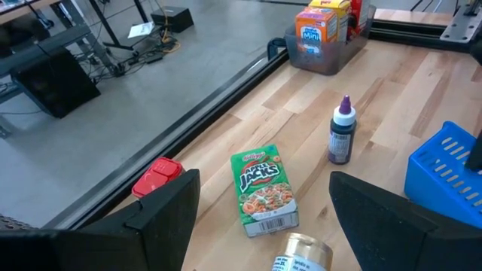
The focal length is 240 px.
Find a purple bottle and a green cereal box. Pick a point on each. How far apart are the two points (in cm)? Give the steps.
Purple bottle: at (342, 135), depth: about 33.5 cm
Green cereal box: at (263, 187), depth: about 33.0 cm
Gap in the image plane: about 13.0 cm
Depth gap = 33.5 - 33.0 = 0.5 cm
Straight-line distance = sqrt(gap in the image plane^2 + depth gap^2) = sqrt(13.0^2 + 0.5^2) = 13.0 cm
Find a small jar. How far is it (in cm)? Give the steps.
Position in the image: (302, 254)
Edges: (284, 251), (332, 251)
Apparent size = 332 - 284 = 48 px
True size: about 5.2 cm
Distance from the camera = focal length * true size / apparent size = 240 * 5.2 / 48 = 26.0 cm
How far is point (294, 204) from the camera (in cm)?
30.5
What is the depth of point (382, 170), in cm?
35.9
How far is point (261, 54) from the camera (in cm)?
243.0
